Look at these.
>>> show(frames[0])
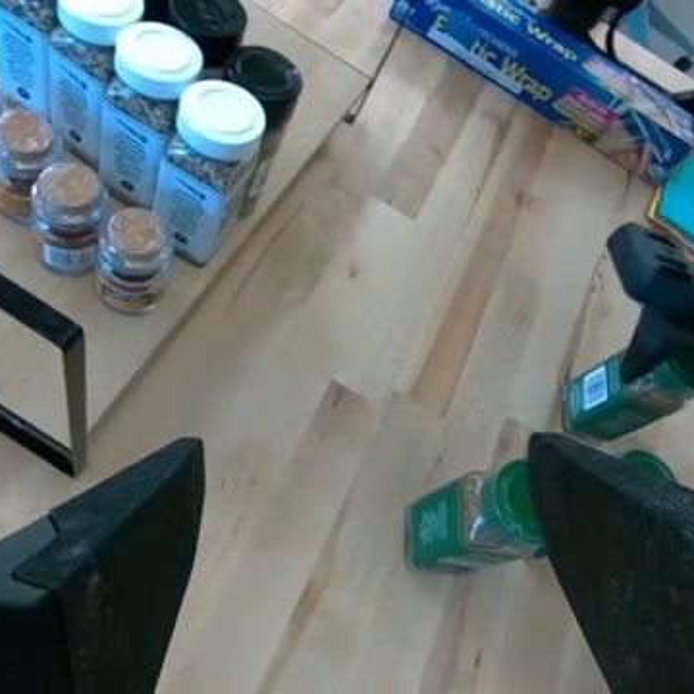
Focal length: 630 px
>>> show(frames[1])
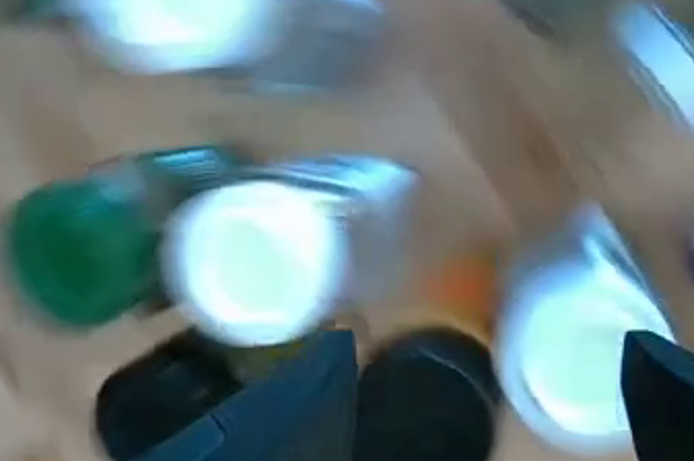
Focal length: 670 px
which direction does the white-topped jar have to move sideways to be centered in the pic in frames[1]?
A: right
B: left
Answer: B
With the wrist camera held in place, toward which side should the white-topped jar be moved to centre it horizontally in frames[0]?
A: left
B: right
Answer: B
